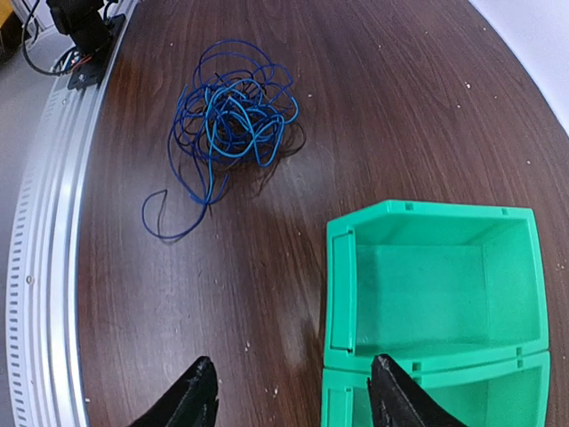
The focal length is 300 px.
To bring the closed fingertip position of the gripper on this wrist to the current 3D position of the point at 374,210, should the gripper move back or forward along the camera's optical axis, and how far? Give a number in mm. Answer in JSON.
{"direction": "forward", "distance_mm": 125}

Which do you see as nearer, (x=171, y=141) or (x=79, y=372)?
(x=79, y=372)

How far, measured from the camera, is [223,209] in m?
0.293

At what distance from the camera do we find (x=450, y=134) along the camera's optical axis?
12.75 inches

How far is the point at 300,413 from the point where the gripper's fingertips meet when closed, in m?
0.178

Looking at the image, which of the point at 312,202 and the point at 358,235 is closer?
the point at 358,235

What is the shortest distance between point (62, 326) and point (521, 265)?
0.452 meters

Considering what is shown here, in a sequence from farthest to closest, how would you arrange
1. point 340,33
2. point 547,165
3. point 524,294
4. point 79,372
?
point 340,33
point 547,165
point 79,372
point 524,294

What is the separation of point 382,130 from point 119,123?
33.0cm

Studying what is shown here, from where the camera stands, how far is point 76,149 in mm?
329

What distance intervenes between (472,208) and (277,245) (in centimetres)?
17.3

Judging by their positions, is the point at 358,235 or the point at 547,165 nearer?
the point at 358,235

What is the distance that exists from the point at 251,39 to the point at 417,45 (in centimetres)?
25.3

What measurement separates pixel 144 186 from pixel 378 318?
0.899 ft

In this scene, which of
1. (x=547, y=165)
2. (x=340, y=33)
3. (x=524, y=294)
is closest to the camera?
(x=524, y=294)

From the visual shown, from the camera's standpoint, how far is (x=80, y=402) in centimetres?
21.7

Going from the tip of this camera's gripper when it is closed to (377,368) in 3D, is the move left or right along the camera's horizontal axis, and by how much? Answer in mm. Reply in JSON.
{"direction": "right", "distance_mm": 26}

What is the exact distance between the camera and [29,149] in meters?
0.333

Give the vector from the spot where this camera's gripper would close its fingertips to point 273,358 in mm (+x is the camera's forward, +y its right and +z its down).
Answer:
(149, -15, 73)

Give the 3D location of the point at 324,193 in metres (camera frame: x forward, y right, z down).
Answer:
(0.298, 0.036, -0.018)

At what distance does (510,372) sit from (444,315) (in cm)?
9.5

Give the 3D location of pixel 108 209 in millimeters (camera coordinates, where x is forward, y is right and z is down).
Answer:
(296, -203, -3)

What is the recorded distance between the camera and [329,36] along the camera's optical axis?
39.1 cm

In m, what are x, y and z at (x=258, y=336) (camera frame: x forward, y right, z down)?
(0.249, -0.027, 0.110)

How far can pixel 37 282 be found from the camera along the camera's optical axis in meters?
0.263

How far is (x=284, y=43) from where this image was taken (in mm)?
386

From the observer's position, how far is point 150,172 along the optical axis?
1.023 ft
